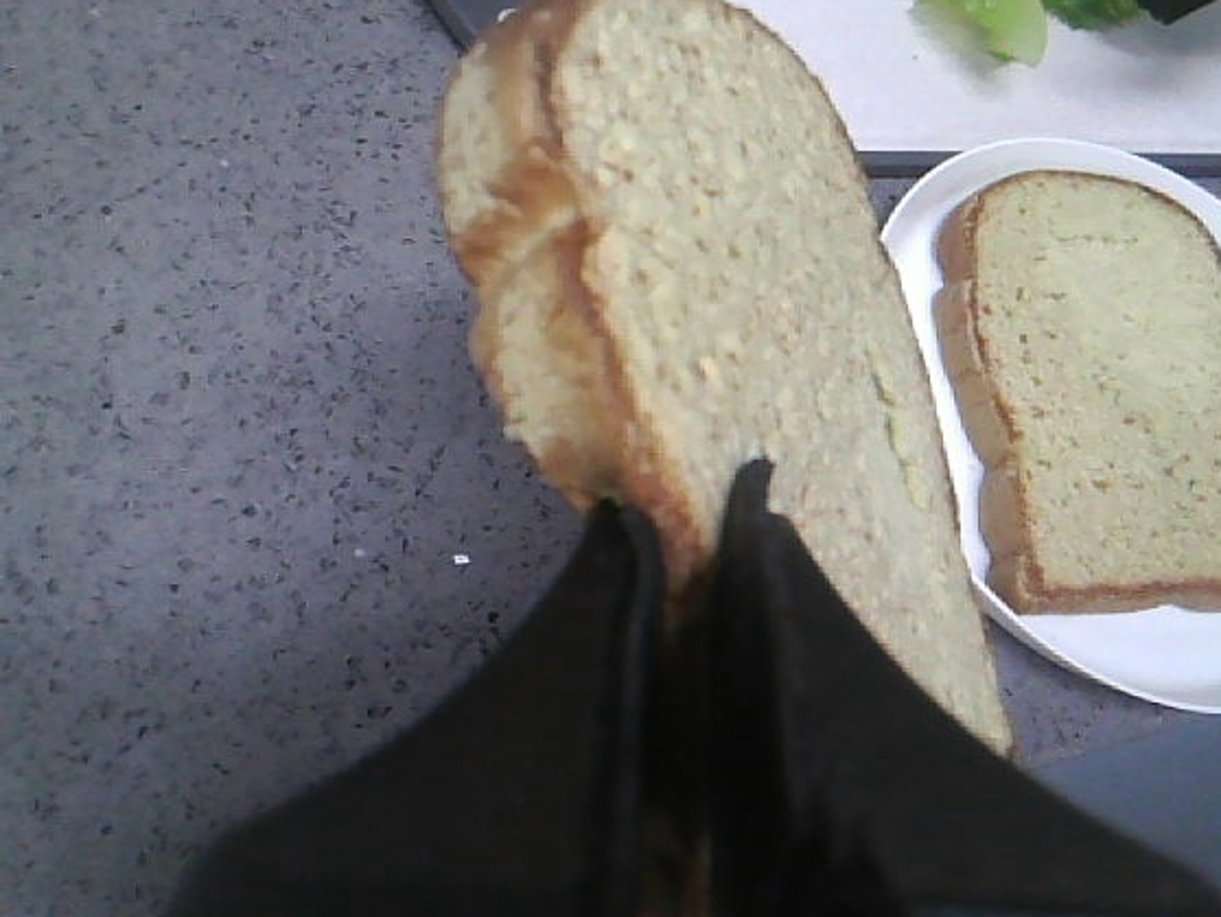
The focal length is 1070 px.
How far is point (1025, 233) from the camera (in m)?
0.336
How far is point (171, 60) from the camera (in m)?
0.295
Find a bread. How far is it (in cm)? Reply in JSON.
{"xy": [1149, 480], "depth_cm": 30.7}
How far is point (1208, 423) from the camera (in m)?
0.323
